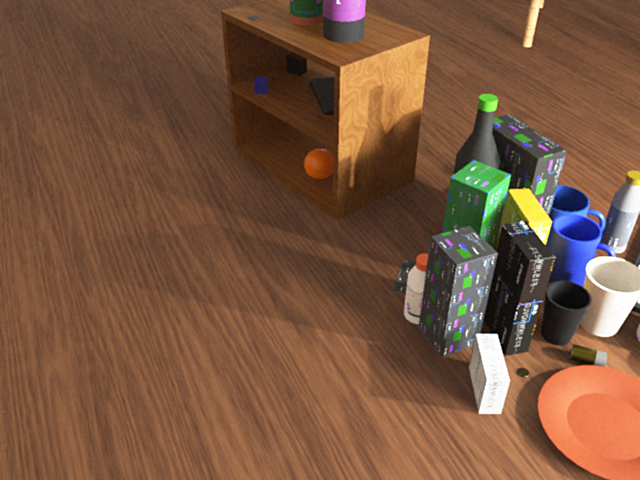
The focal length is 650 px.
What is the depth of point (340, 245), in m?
1.253
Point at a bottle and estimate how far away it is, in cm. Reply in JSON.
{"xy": [622, 214], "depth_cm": 118.4}
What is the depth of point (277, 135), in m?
1.560
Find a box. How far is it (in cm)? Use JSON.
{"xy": [488, 374], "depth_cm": 91.0}
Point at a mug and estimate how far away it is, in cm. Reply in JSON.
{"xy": [573, 250], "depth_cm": 110.6}
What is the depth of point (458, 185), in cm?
105.7
